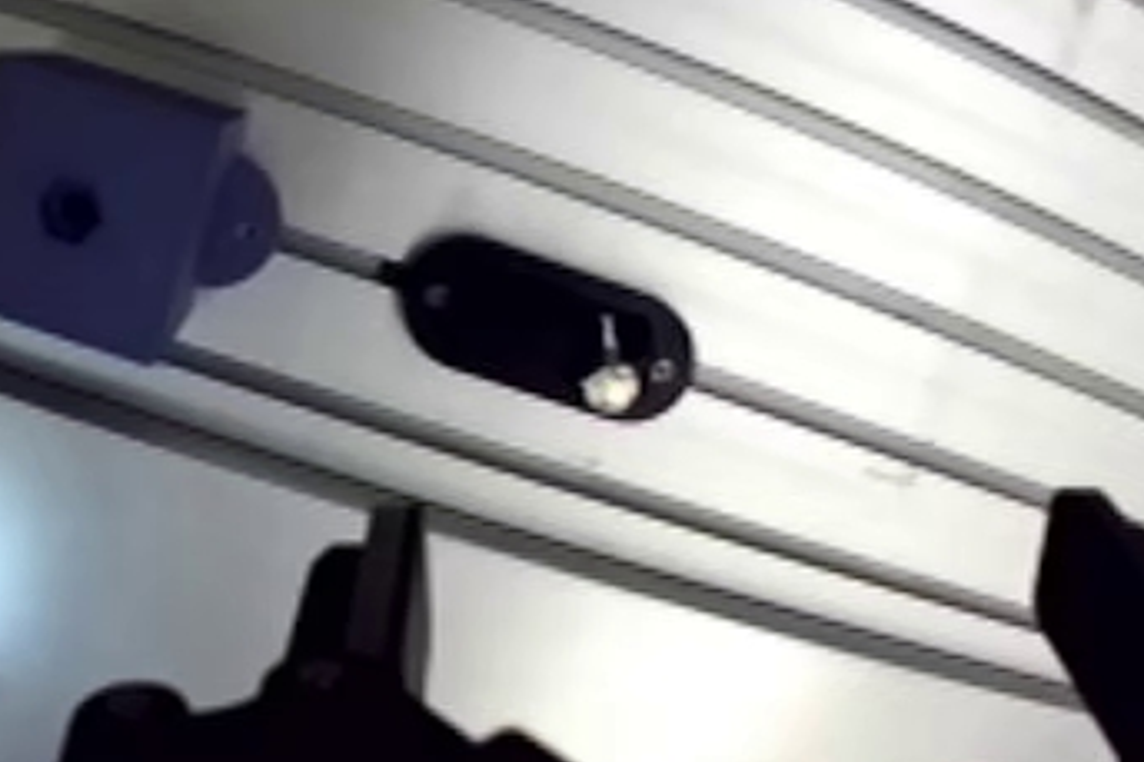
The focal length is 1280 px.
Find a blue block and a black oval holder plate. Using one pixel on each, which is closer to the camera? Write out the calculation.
Blue block: at (114, 214), depth: about 35.3 cm
Black oval holder plate: at (503, 311), depth: about 43.2 cm
Comparison: 35.3 < 43.2
Answer: blue block
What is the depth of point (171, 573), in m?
0.44
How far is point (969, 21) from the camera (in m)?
0.43
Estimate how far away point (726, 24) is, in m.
0.43
